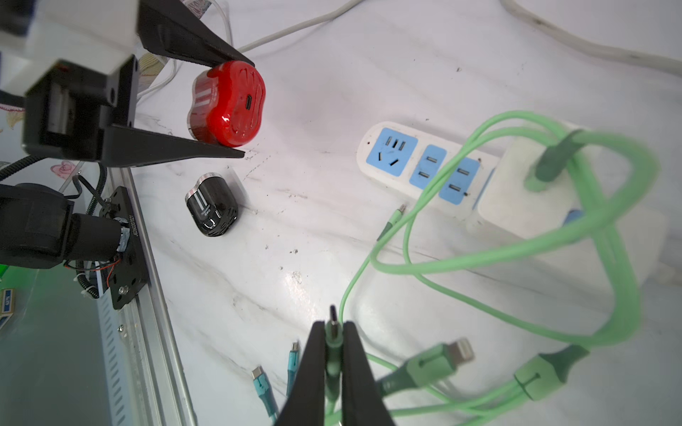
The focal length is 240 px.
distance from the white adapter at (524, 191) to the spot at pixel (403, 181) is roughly 88 mm
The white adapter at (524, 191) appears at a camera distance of 108 mm.
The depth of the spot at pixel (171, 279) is 323 mm.
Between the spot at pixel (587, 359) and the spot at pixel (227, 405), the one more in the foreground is the spot at pixel (587, 359).
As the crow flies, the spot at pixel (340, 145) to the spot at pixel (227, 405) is 274 mm.
